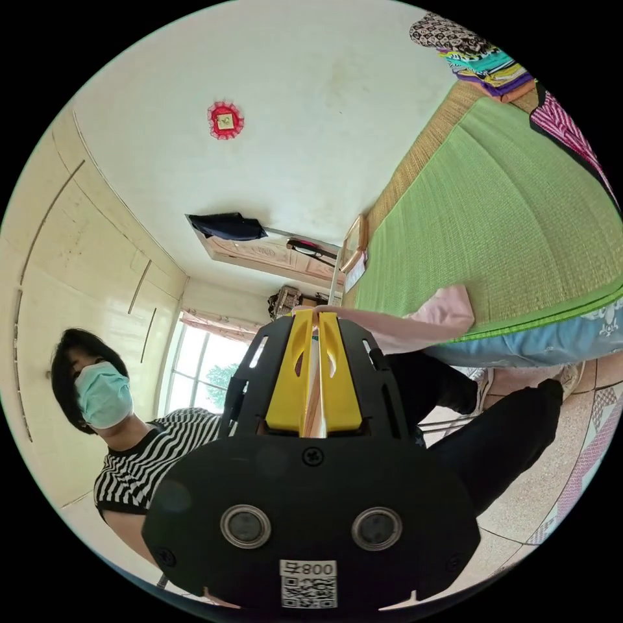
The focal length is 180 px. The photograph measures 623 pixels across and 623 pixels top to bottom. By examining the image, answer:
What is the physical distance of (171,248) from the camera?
2.04 meters

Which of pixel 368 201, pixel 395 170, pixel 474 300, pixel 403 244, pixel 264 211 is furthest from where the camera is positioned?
pixel 264 211

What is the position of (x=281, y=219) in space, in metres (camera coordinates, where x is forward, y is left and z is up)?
(1.361, 0.265, 0.802)

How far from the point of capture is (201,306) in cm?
294.9

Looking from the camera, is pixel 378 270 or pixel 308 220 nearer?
pixel 378 270

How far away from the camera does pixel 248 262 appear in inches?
90.14

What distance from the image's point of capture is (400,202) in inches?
27.44

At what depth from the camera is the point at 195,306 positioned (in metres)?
2.92

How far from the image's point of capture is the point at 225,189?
1075 millimetres

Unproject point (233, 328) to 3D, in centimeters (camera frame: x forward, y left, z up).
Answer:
(296.8, 138.8, -18.5)

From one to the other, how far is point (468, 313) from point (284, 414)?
15.67 inches

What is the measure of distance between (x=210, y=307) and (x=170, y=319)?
823mm

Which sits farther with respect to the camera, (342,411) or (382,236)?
(382,236)

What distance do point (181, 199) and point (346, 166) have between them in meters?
1.44

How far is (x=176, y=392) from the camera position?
2.85m

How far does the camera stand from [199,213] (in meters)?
1.36

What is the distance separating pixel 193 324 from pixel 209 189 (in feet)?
8.12

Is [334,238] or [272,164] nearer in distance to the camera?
[272,164]

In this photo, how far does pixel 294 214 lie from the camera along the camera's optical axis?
128.2 centimetres

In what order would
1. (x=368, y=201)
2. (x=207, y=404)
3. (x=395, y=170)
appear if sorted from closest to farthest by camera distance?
(x=395, y=170) < (x=368, y=201) < (x=207, y=404)

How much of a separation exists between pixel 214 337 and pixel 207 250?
5.656 feet

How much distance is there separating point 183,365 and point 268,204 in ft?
10.86

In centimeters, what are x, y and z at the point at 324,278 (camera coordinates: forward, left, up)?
(238.4, -15.0, 52.2)
